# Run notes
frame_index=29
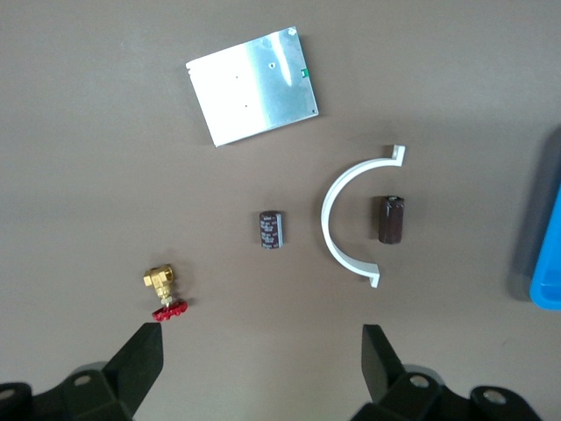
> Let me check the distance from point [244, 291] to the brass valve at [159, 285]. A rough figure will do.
It comes to 5 inches.
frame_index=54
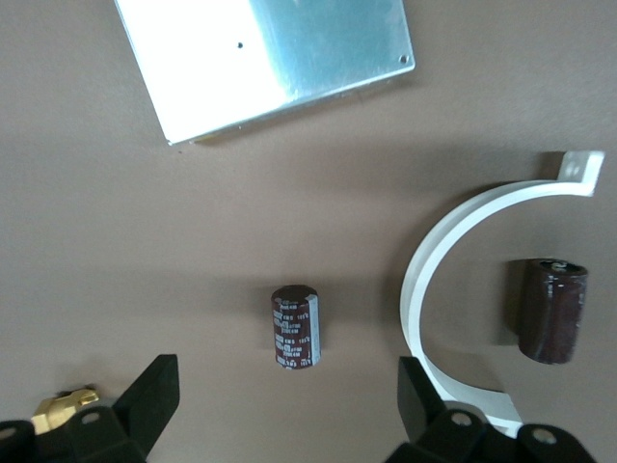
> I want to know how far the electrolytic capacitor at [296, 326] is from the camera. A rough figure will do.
Somewhere near 9 inches.
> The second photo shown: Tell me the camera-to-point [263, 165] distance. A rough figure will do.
About 9 inches from the camera.
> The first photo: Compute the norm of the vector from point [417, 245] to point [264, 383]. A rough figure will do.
I get 13 inches.
